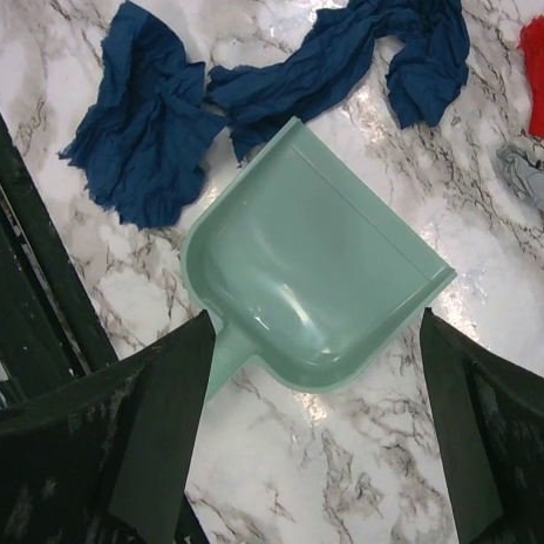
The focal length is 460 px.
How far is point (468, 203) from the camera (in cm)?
29.7
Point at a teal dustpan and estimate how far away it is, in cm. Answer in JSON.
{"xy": [311, 273], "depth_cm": 30.6}
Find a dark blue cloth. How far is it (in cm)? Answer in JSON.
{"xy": [141, 140], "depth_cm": 29.6}
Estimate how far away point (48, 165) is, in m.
0.309
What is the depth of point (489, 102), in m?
0.289
